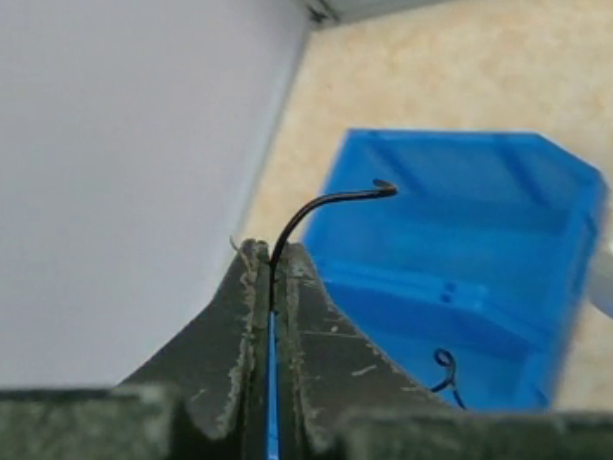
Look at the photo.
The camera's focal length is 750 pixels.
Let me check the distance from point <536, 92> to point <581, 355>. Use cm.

I get 29.2 centimeters.

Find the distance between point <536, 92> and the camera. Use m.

Its depth is about 0.792 meters.

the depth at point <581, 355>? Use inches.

Its depth is about 25.2 inches.

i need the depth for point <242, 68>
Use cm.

Roughly 99.9 centimeters.

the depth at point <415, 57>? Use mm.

924 millimeters from the camera.

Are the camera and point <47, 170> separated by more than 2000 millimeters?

No

